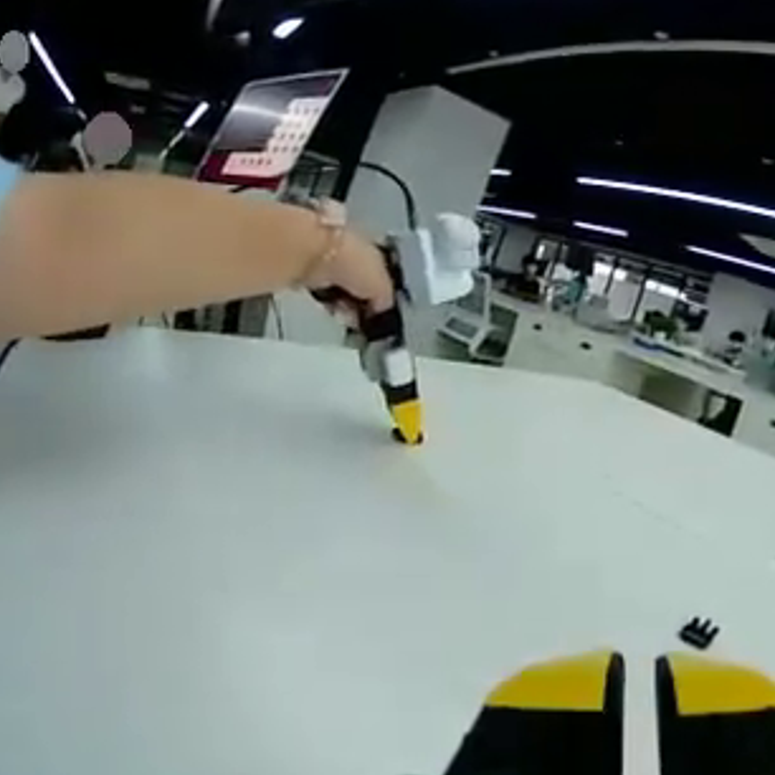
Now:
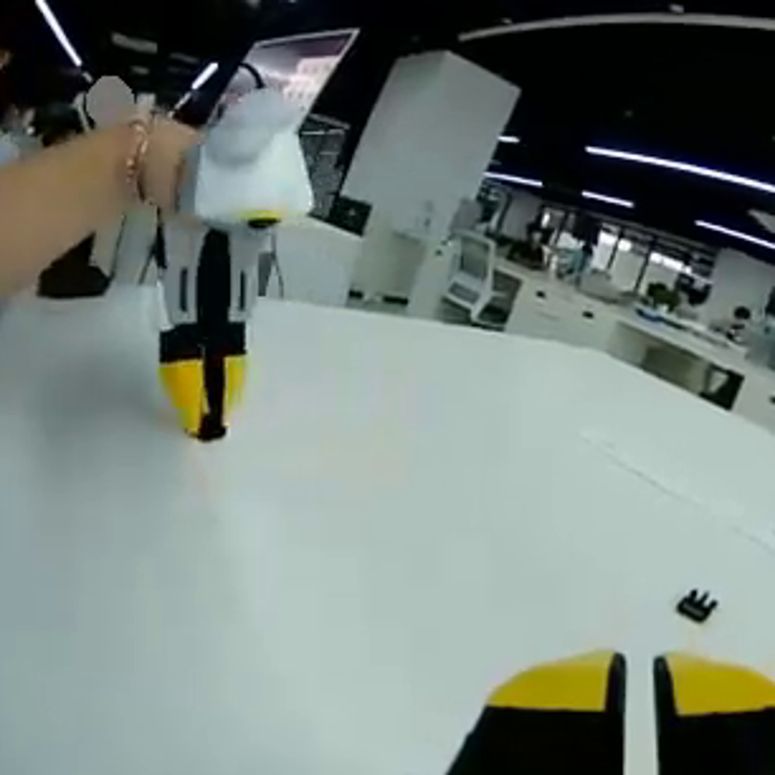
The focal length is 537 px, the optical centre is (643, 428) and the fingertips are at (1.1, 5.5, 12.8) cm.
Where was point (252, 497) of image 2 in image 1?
[256, 528]
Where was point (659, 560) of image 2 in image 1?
[659, 583]
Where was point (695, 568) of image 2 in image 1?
[695, 591]
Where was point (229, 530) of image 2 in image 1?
[232, 557]
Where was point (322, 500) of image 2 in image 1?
[329, 534]
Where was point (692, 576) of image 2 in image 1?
[692, 600]
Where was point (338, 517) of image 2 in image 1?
[344, 551]
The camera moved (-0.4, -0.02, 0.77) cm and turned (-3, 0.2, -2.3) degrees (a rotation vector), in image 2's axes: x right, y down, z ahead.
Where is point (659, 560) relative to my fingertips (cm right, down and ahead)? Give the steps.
Same point in image 1: (659, 583)
Lens distortion: small
Without the rotation = (659, 583) rotated by (3, -0.2, 2.3) degrees = (651, 553)
Parallax in x = 651 − 659 = -8 px, too small to triangulate
Estimated depth ≈ 36.1 cm
Right of the camera ≈ 1.1 cm
Down from the camera ≈ 9.1 cm
From the fingertips = (right, down, depth) − fingertips = (1.1, 9.1, 36.1) − (1.1, 5.5, 12.8) = (0.0, 3.6, 23.3) cm
Between the fingers? no
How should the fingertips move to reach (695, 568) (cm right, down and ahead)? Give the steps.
Same point in image 1: (695, 591)
Lens distortion: small
Without the rotation = (695, 591) rotated by (3, -0.2, 2.3) degrees = (686, 563)
Parallax in x = 686 − 695 = -9 px, too small to triangulate
Estimated depth ≈ 36.8 cm
Right of the camera ≈ 3.7 cm
Down from the camera ≈ 9.9 cm
From the fingertips = (right, down, depth) − fingertips = (3.7, 9.9, 36.8) − (1.1, 5.5, 12.8) = (2.6, 4.4, 24.0) cm
Between the fingers? no
